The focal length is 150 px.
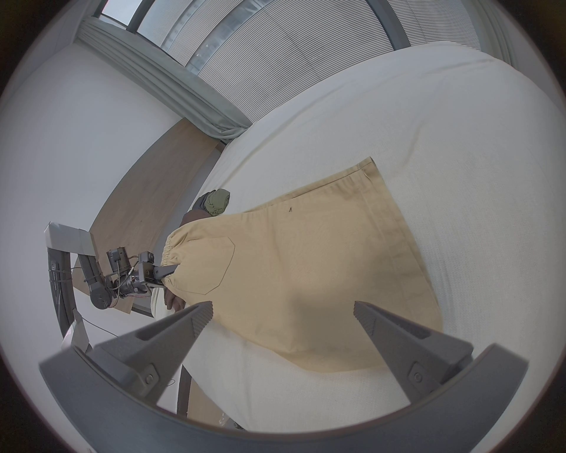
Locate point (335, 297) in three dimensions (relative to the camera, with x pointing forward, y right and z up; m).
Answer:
(0.163, 0.062, -0.082)

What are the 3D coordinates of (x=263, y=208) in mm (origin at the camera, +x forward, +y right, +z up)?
(322, -40, 39)

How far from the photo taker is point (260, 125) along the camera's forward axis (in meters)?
0.879

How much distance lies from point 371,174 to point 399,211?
73 millimetres

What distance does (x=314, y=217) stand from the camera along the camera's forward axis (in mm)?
239

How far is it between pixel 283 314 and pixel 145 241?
0.939 m

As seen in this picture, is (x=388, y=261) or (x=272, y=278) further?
(x=272, y=278)

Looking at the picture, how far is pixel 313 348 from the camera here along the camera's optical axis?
14.5 cm

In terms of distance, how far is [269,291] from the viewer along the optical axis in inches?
8.59

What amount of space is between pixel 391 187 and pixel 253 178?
391 mm

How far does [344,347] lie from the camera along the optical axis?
0.419ft

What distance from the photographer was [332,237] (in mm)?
203

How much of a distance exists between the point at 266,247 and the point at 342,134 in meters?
0.294

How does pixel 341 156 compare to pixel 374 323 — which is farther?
pixel 341 156

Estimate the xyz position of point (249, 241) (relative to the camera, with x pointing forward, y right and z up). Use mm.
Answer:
(284, -61, -28)

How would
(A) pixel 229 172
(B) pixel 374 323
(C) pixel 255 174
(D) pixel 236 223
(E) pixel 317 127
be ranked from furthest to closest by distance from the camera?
(A) pixel 229 172
(C) pixel 255 174
(E) pixel 317 127
(D) pixel 236 223
(B) pixel 374 323

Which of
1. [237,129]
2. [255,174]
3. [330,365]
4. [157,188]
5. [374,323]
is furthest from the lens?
[237,129]

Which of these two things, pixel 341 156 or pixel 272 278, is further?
pixel 341 156

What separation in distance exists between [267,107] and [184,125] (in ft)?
2.274

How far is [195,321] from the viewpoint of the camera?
7.0 centimetres

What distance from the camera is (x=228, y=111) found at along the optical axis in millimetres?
1008

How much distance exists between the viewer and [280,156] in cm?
42.6

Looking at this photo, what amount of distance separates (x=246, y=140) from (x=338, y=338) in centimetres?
100.3
